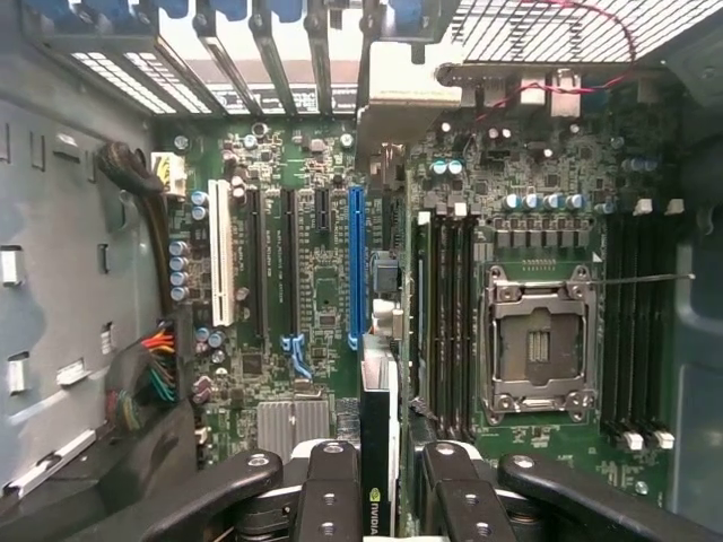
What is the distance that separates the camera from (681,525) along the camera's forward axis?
0.078 metres

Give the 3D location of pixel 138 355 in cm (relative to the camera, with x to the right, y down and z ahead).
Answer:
(-11.2, 4.0, 22.2)

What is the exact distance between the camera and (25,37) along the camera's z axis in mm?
160

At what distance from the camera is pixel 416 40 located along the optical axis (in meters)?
0.164

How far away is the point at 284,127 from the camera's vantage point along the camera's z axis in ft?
0.887

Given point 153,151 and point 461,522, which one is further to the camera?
point 153,151

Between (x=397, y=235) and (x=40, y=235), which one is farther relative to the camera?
(x=397, y=235)

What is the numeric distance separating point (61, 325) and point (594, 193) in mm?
298

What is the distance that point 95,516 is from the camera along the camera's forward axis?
162mm

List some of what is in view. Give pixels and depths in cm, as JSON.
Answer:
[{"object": "processor socket", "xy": [537, 339], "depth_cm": 28.4}, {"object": "gpu", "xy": [380, 452], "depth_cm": 12.0}]

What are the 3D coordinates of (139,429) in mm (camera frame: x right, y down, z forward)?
(-105, 73, 209)

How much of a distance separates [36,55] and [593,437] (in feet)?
1.179

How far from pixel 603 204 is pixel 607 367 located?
0.105 meters

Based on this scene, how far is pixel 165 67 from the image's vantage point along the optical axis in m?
0.188

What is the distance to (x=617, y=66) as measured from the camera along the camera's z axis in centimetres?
24.3

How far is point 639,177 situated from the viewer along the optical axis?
280 millimetres

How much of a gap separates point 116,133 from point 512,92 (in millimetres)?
218
